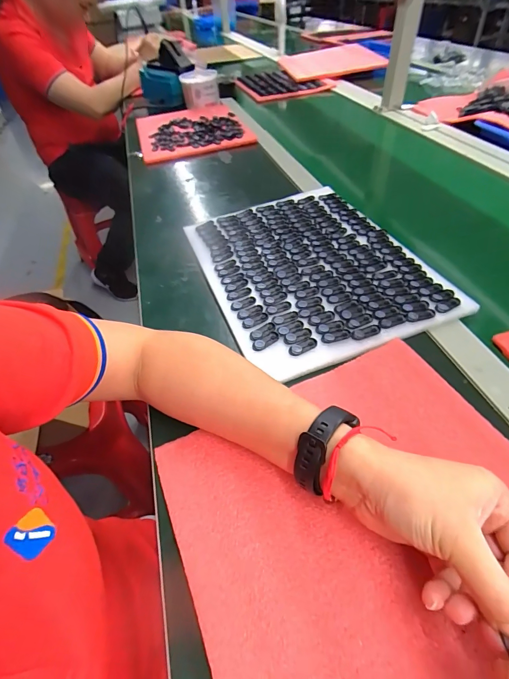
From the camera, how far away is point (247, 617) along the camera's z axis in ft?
0.717

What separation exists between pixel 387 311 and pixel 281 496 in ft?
0.743

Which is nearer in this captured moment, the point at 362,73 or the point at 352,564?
the point at 352,564

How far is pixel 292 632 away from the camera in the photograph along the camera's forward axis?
212 millimetres

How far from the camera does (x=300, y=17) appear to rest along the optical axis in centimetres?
182.1

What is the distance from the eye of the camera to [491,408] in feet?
1.010

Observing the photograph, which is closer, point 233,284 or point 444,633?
point 444,633

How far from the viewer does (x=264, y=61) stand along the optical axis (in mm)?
1285

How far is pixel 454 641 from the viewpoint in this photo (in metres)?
0.203

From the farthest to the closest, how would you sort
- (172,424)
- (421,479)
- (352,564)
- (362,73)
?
1. (362,73)
2. (172,424)
3. (352,564)
4. (421,479)

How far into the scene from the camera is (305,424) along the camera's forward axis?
24.1cm

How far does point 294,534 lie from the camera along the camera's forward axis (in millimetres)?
247

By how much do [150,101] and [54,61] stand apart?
0.293 meters

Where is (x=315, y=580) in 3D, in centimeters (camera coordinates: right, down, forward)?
(3.9, 15.6, 22.8)

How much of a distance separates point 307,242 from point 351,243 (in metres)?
0.058

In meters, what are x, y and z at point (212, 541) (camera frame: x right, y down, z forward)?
(-0.030, 0.143, 0.249)

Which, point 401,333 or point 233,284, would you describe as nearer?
point 401,333

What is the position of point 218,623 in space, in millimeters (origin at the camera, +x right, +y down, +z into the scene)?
(-22, 175, 217)

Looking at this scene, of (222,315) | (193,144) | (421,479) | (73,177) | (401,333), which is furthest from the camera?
(73,177)

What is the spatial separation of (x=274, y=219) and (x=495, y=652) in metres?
0.501

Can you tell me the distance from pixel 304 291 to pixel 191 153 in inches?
20.76

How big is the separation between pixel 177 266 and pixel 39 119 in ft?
3.457

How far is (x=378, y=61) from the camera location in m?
1.019
